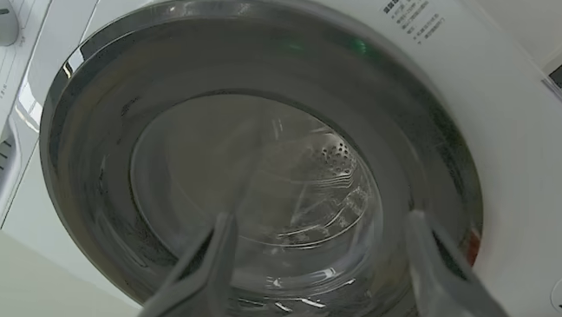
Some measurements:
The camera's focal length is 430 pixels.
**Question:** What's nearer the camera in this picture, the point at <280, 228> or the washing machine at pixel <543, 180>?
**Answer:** The washing machine at pixel <543, 180> is closer.

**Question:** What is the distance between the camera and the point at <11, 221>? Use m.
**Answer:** 0.621 m from the camera.

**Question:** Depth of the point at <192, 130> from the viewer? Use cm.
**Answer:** It's 49.2 cm away.

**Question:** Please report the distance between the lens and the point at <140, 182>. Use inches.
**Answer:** Estimated at 21.2 in.

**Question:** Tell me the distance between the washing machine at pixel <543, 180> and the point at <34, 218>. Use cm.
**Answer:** Somewhere around 64.2 cm.

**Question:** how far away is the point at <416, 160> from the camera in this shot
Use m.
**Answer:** Approximately 0.394 m.

